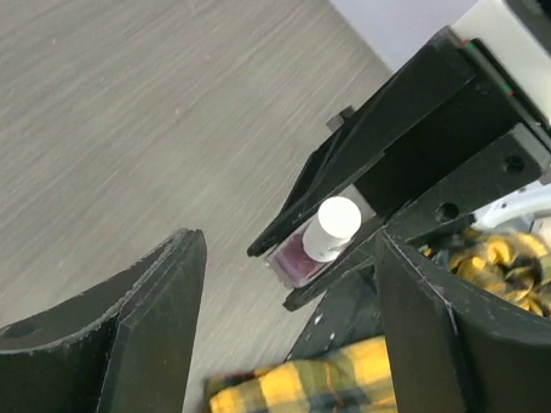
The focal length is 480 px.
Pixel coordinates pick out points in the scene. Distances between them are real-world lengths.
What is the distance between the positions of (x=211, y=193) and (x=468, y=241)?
1.259 ft

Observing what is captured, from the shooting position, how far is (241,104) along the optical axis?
0.629 metres

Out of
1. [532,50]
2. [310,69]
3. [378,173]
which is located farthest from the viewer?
[310,69]

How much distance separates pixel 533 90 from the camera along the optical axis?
0.186 m

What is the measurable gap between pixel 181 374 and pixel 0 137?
1.460 ft

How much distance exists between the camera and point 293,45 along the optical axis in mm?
708

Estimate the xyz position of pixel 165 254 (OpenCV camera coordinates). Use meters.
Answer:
(-0.026, 0.011, 0.116)

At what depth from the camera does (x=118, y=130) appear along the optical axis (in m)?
0.535

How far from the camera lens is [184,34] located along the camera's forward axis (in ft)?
2.017

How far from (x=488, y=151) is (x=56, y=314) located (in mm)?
163

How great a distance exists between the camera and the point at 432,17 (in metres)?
0.745

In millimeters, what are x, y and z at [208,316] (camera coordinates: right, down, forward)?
(-72, 119, 528)

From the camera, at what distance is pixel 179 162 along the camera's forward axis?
561 millimetres

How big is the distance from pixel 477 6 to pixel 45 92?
45.8cm

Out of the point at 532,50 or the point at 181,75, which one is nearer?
the point at 532,50

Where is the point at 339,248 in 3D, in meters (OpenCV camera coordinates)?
(0.025, 0.016, 0.184)

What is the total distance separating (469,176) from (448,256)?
0.539 meters

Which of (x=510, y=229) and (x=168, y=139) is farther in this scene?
(x=510, y=229)

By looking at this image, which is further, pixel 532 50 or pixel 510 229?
pixel 510 229

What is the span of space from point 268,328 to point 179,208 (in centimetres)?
17.1

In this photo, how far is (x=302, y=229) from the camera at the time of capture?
19.9 cm

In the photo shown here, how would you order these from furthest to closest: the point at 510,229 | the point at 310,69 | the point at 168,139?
1. the point at 510,229
2. the point at 310,69
3. the point at 168,139

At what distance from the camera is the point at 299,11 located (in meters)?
0.737
